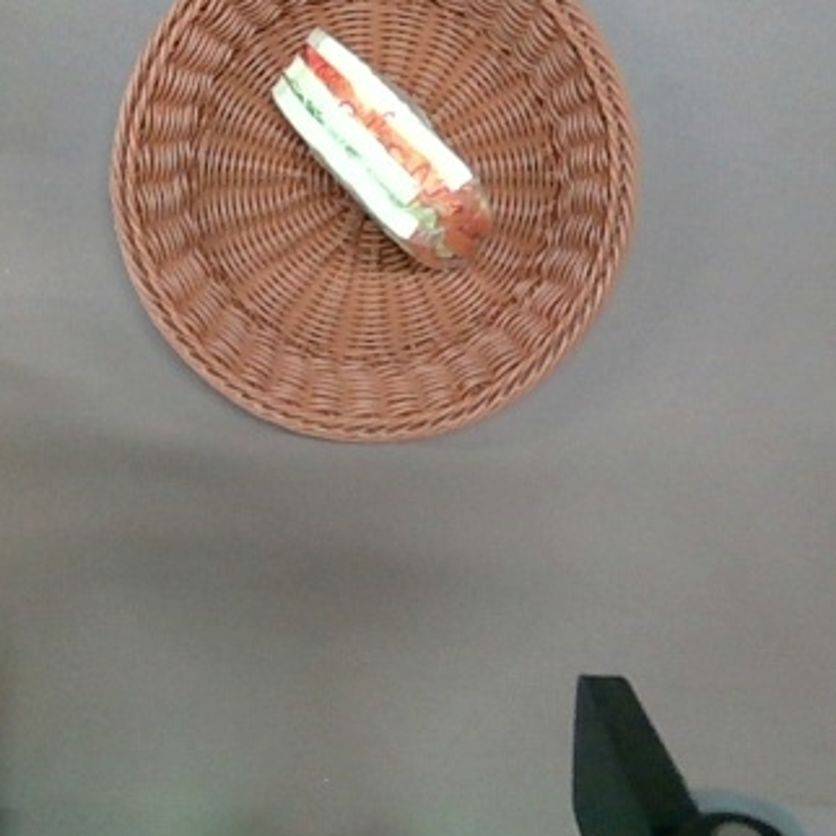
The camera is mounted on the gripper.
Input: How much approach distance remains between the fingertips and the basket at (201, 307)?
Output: 0.441m
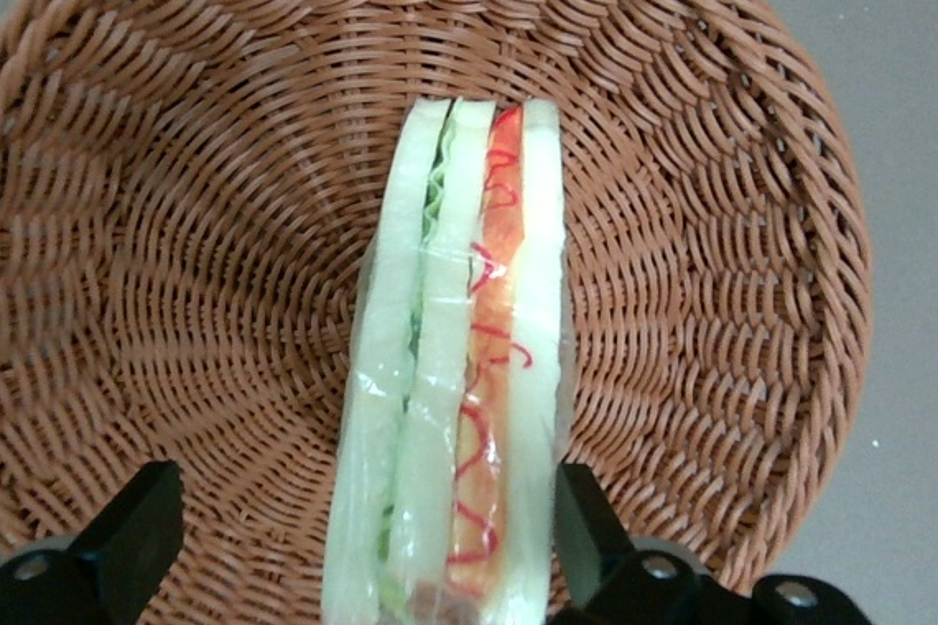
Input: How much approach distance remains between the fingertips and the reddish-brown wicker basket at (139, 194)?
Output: 0.074m
